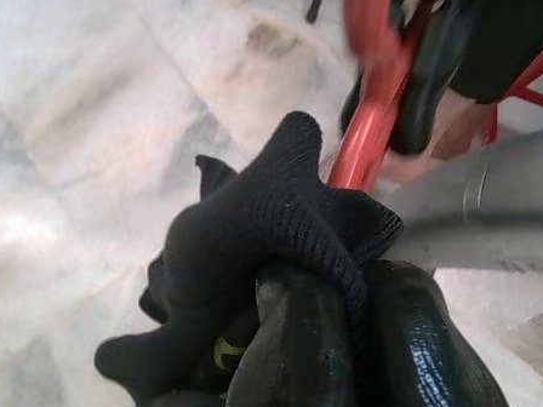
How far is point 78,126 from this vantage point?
0.926 meters

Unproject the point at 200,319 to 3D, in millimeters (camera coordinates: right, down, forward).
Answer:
(-17, 29, 122)

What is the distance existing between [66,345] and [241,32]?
71.8 centimetres

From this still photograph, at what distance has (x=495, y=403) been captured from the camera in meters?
0.058

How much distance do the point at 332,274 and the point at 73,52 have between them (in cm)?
103.6

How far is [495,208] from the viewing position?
0.327 meters

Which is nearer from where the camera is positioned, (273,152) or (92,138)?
(273,152)

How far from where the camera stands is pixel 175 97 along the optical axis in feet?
3.246

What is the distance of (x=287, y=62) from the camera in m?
1.082

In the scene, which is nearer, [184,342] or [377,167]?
[184,342]

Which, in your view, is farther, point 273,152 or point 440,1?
point 440,1

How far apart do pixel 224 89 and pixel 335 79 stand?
0.821ft

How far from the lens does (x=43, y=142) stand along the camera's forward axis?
90.3 cm

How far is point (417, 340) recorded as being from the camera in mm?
64

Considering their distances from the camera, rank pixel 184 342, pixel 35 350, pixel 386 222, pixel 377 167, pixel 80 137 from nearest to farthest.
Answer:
pixel 386 222
pixel 184 342
pixel 377 167
pixel 35 350
pixel 80 137

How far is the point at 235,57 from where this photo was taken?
105.7 cm

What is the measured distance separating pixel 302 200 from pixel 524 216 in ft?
0.885

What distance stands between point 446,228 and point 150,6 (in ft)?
2.972

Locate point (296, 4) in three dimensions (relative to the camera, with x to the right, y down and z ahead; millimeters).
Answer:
(59, -462, 1155)

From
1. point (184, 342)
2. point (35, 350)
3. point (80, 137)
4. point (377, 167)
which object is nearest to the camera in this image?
point (184, 342)

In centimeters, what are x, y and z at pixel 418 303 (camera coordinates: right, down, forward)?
(2.2, 1.5, 7.1)

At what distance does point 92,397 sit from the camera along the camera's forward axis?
750 millimetres

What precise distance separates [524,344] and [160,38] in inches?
37.44
